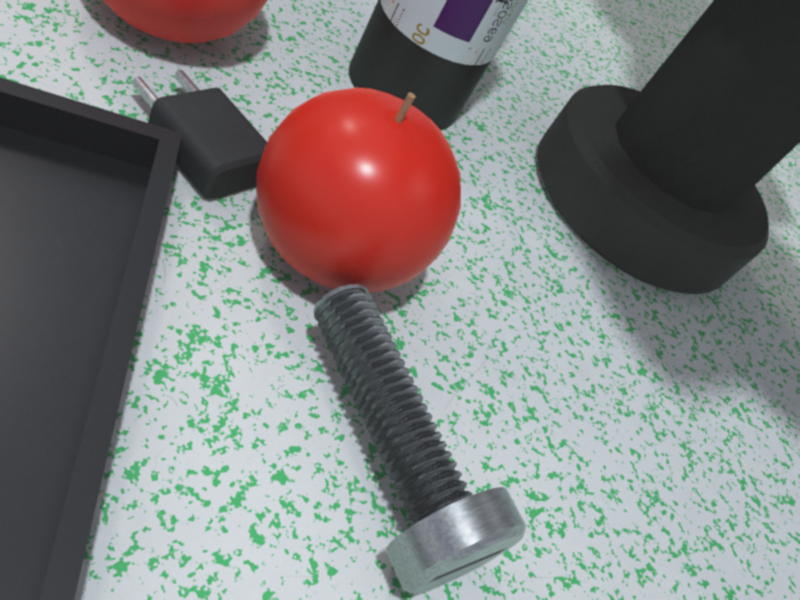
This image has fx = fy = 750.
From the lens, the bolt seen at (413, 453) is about 21.1 centimetres away.
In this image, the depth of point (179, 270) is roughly 24.8 centimetres.
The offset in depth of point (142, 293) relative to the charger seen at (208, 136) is -5.2 centimetres.
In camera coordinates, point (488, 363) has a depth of 28.3 centimetres.
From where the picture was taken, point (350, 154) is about 22.6 centimetres away.
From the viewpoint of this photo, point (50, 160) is 25.0 centimetres away.
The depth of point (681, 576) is 25.9 centimetres.
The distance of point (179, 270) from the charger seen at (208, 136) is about 5.3 centimetres.
